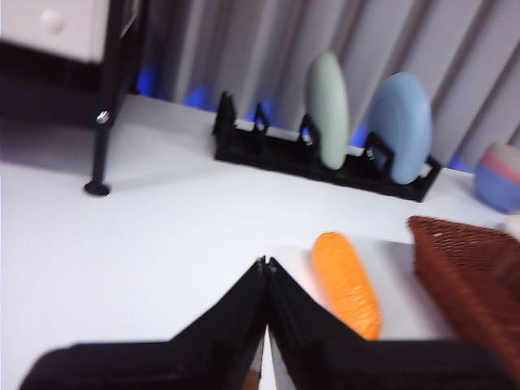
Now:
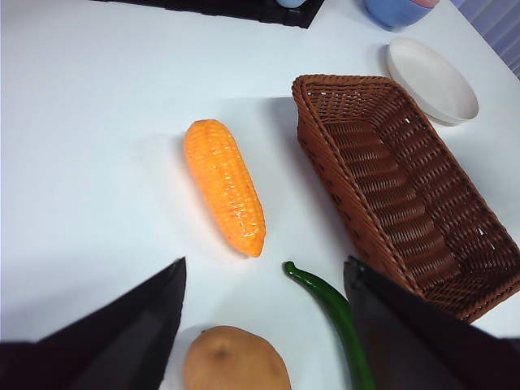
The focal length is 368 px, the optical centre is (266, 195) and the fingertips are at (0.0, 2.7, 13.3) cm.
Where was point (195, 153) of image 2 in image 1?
[320, 253]
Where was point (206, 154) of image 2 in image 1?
[331, 253]
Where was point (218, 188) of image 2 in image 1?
[338, 278]
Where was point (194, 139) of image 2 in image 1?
[321, 243]
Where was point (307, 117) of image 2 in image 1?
[423, 242]
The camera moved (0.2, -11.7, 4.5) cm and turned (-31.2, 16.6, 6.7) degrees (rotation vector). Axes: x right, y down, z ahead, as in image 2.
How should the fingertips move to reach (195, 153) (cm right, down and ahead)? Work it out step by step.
In image 1: (320, 253)
Lens distortion: small
Corrected for the turn = (320, 253) rotated by (31.2, -16.6, -6.7) degrees = (204, 43)
Parallax in y = 43 - 153 = -110 px
Pixels from centre = 43 - 195 = -152 px
Depth = (focal length * move down - pixels from centre * move ahead) / parallax = (368 * (-11.7) - (-152) * 4.5) / (-110) = (-4305.6 - (-684)) / (-110) = -3621.6 / (-110) = 32.9 cm
Right of the camera = (x - centre x) * depth / focal length = (195 - 266) * 32.9 / 368 = -6.3 cm
Down from the camera = (y - centre y) * depth / focal length = (153 - 195) * 32.9 / 368 = -3.8 cm
Offset = (right, down, depth) - fingertips = (-6.3, -3.8, 32.9) - (0.0, 2.7, 13.3) = (-6.3, -6.5, 19.6) cm
Would closing now pinch that exact spot? no
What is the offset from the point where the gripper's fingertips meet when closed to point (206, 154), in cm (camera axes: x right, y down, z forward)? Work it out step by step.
In image 1: (331, 253)
Lens distortion: small
Corrected for the turn = (331, 253) rotated by (31.2, -16.6, -6.7) degrees = (216, 42)
Parallax in y = 42 - 154 = -112 px
Pixels from centre = 42 - 195 = -153 px
Depth = (focal length * move down - pixels from centre * move ahead) / parallax = (368 * (-11.7) - (-153) * 4.5) / (-112) = (-4305.6 - (-688.5)) / (-112) = -3617.1 / (-112) = 32.3 cm
Right of the camera = (x - centre x) * depth / focal length = (206 - 266) * 32.3 / 368 = -5.3 cm
Down from the camera = (y - centre y) * depth / focal length = (154 - 195) * 32.3 / 368 = -3.6 cm
Offset = (right, down, depth) - fingertips = (-5.3, -3.6, 32.3) - (0.0, 2.7, 13.3) = (-5.3, -6.3, 19.0) cm
Would closing now pinch that exact spot? no
